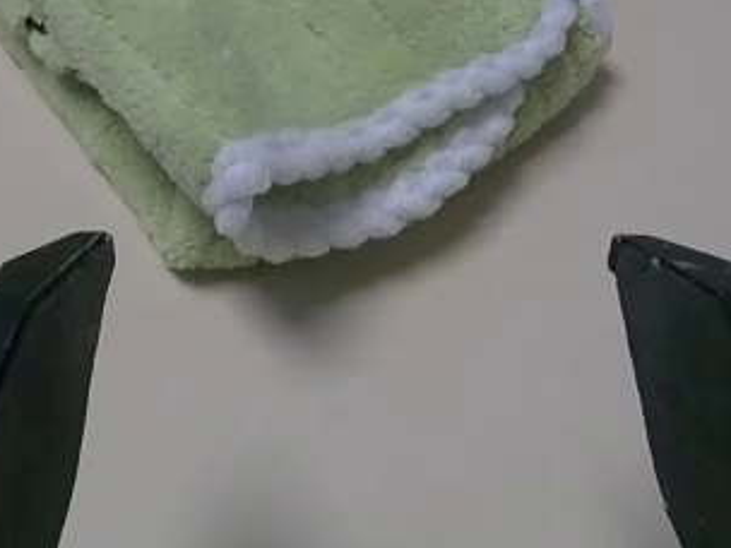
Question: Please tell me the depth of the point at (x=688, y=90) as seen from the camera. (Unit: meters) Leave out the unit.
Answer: 0.247

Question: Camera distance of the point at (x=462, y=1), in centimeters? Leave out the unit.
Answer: 22.2

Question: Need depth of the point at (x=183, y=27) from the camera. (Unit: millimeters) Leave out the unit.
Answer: 200

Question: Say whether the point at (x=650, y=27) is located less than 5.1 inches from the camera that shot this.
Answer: No.

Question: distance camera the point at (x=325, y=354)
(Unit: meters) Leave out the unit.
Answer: 0.188

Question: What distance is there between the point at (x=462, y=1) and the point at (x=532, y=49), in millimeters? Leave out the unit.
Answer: 21

